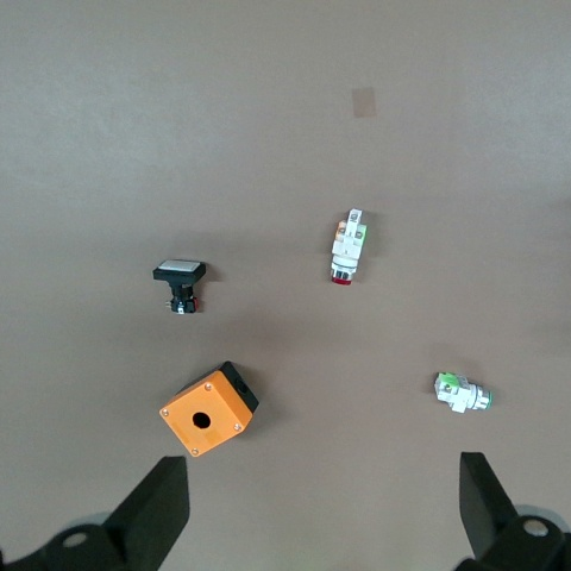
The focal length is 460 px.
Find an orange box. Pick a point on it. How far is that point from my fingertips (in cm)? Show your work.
Where the fingertips would meet: at (326, 464), depth ≈ 16.4 cm
Orange box: at (213, 409), depth ≈ 52.5 cm
Ahead = object depth - fingertip depth = 52.5 - 16.4 = 36.1 cm
Right of the fingertips ≈ -15.2 cm
Down from the fingertips ≈ 7.4 cm
Straight-line distance = sqrt(ahead^2 + right^2 + down^2) = sqrt(36.1^2 + (-15.2)^2 + 7.4^2) = 39.9 cm
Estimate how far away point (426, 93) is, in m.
0.48
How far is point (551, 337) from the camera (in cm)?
53.6
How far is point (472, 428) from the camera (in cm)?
57.4
